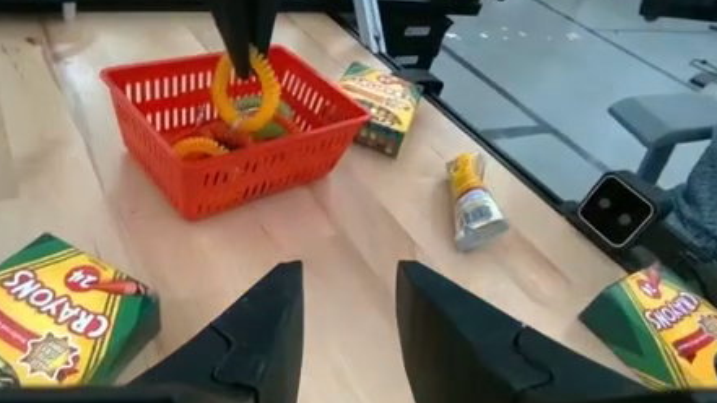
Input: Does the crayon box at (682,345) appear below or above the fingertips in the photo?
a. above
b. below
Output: b.
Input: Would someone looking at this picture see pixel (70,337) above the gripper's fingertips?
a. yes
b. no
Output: b.
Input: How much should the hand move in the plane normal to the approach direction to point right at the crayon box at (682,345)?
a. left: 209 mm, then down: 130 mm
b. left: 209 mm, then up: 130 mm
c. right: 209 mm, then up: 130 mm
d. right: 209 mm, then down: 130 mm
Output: d.
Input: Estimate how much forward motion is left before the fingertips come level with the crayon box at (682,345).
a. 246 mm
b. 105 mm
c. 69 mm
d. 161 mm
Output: d.
